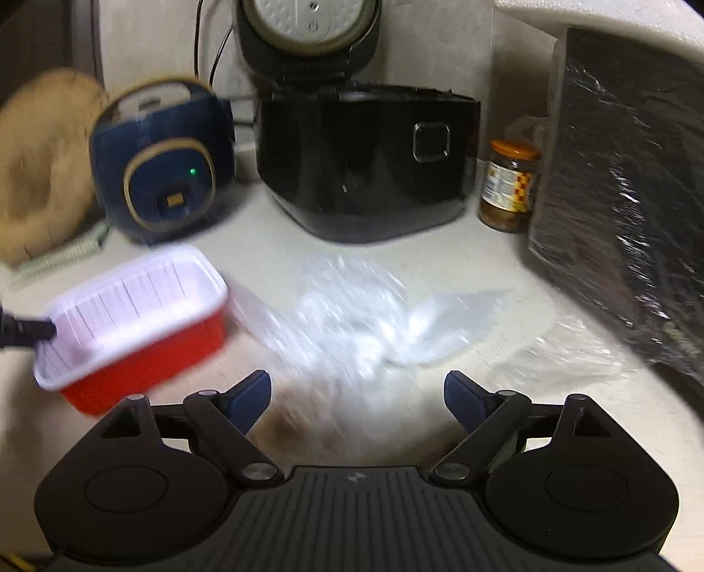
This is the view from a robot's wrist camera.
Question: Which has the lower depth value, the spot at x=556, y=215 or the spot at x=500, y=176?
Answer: The spot at x=556, y=215 is closer to the camera.

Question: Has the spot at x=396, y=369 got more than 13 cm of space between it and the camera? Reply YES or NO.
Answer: YES.

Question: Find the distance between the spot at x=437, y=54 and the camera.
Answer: About 45.0 cm.

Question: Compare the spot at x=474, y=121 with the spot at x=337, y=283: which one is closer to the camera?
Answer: The spot at x=337, y=283 sits closer.

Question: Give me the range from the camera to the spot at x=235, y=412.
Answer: Depth: 9.4 cm.

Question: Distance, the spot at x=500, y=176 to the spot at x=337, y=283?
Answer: Best guess: 27.5 cm.

